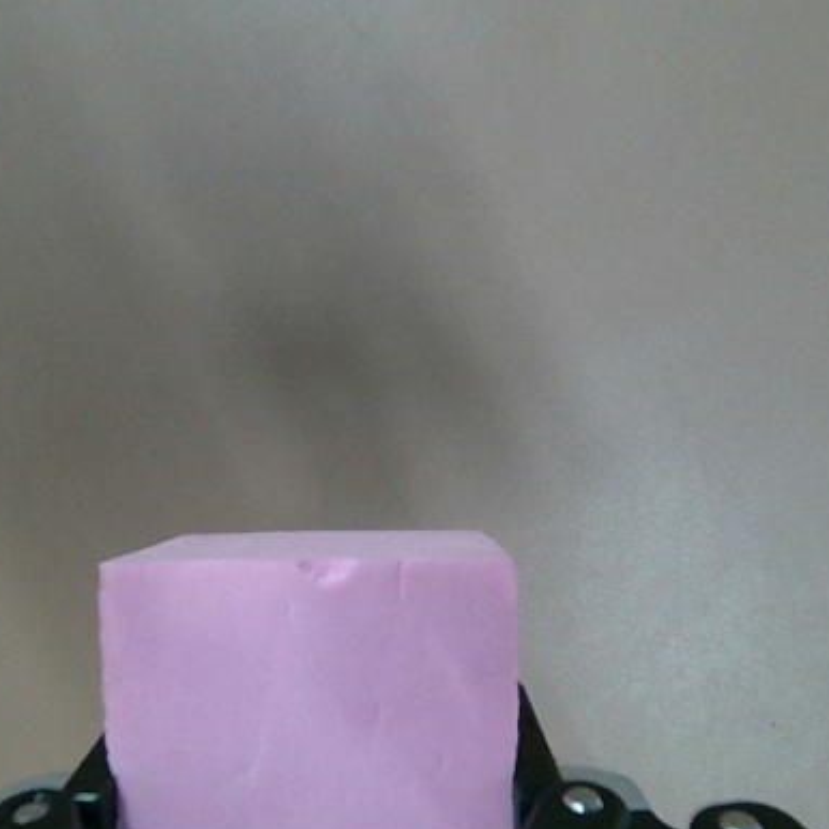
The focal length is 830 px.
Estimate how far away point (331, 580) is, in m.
0.122
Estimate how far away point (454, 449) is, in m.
0.380
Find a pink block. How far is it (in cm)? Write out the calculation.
Pixel: (310, 688)
Edges: (106, 729), (516, 729)
Size in the image = 516 − 106 = 410 px
Actual size ≈ 6.2 cm
Distance = focal length × actual size ÷ size in the image = 830 × 6.2 ÷ 410 = 12.6 cm
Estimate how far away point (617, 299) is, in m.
0.369
